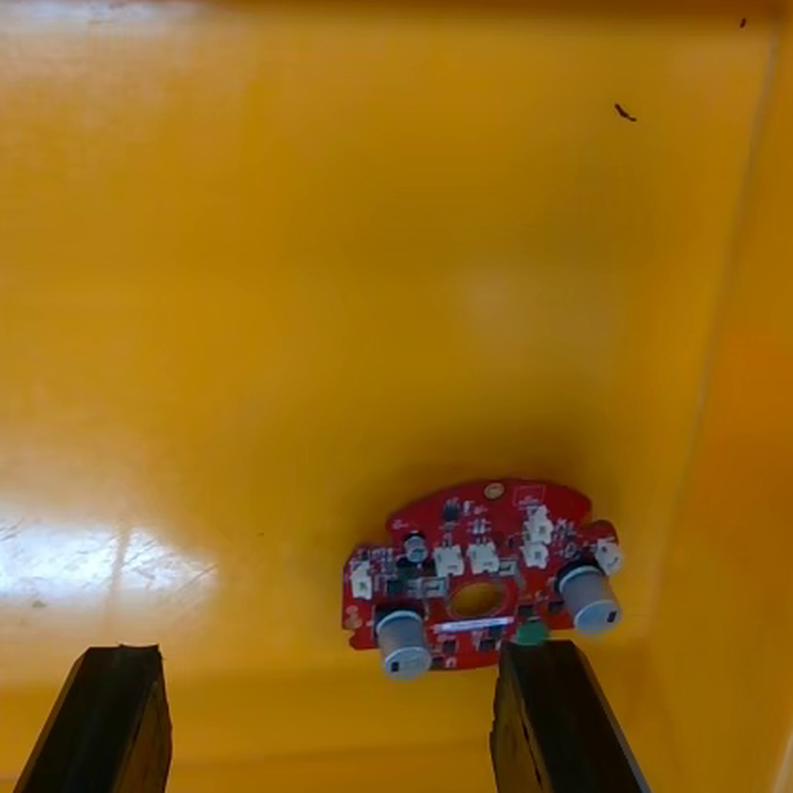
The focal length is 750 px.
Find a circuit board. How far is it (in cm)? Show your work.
Pixel: (469, 568)
Opposite edges: (346, 627), (601, 520)
Size in the image = sqrt((601 - 346)^2 + (627 - 520)^2) = 277 px
Physical size: about 9.1 cm
Depth = focal length * physical size / size in the image = 750 * 9.1 / 277 = 24.6 cm
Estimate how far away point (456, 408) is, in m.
0.231
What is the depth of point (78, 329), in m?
0.209
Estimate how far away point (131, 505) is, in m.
0.231
